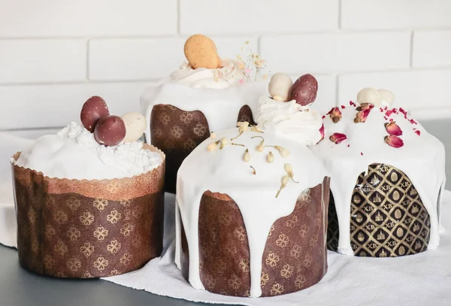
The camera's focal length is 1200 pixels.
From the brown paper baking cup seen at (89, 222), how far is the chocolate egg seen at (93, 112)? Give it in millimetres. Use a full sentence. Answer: The distance separating the brown paper baking cup seen at (89, 222) and the chocolate egg seen at (93, 112) is roughly 78 mm.
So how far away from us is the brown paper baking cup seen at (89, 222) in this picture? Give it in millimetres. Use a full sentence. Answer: The brown paper baking cup seen at (89, 222) sits 828 mm from the camera.
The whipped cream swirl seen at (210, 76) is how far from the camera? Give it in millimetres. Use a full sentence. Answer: From the viewpoint of this photo, the whipped cream swirl seen at (210, 76) is 927 mm away.
